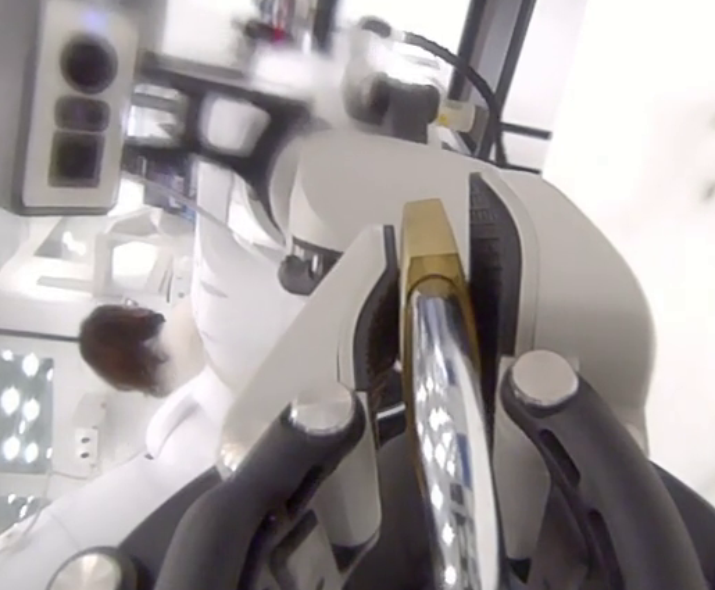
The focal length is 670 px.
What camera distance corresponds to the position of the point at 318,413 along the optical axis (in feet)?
0.282

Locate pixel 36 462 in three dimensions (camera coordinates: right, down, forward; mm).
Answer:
(-2401, 1246, 5393)

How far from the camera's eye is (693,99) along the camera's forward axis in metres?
0.322

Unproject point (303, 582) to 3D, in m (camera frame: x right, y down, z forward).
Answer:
(-0.007, 0.034, 0.084)

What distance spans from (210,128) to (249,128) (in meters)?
0.015

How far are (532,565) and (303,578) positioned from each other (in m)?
0.031

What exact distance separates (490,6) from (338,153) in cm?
119.1

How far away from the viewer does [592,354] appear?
0.105 meters

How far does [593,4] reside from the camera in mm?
447

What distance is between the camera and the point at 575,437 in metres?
0.083

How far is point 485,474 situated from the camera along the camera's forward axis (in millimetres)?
91

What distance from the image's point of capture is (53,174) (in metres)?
0.205

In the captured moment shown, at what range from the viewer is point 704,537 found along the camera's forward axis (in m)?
0.077

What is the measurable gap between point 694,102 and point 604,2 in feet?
0.495

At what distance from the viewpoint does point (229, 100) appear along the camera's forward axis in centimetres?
27.1

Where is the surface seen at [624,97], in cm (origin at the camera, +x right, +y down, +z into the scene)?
(16.3, -12.3, 39.2)
